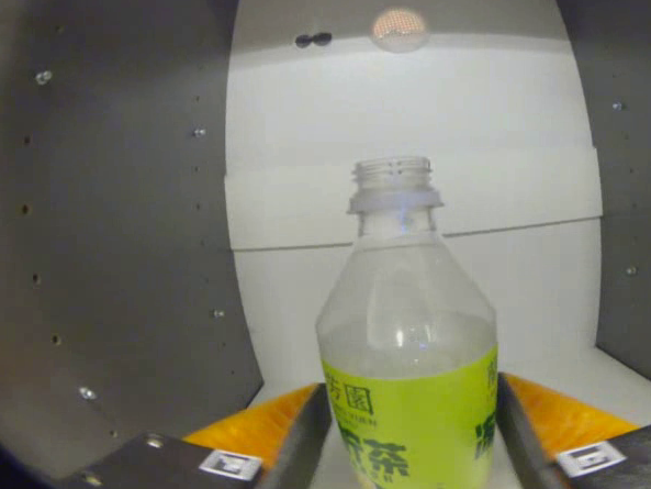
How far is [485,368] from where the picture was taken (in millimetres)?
100

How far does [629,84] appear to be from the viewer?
17.9cm

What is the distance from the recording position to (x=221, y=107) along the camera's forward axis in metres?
0.317

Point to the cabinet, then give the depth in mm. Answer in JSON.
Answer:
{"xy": [138, 214], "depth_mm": 208}

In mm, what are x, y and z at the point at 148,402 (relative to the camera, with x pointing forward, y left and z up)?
(184, 119, -117)

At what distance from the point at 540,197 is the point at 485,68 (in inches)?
6.23

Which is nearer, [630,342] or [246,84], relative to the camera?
[630,342]

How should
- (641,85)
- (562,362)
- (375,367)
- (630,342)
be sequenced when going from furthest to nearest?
(562,362)
(630,342)
(641,85)
(375,367)

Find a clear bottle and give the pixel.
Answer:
(407, 368)

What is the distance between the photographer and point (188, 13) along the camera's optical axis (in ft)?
0.744

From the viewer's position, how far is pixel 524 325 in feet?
1.022

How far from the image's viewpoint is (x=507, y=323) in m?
0.314

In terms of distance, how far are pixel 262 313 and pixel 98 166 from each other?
9.24 inches

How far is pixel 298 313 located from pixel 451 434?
0.260 m

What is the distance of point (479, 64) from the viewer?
28.0 cm

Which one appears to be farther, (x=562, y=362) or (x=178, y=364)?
(x=562, y=362)

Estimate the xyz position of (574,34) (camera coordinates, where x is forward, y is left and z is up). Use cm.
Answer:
(23.3, -25.1, 24.6)

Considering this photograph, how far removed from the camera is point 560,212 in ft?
0.933

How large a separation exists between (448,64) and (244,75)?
0.693ft
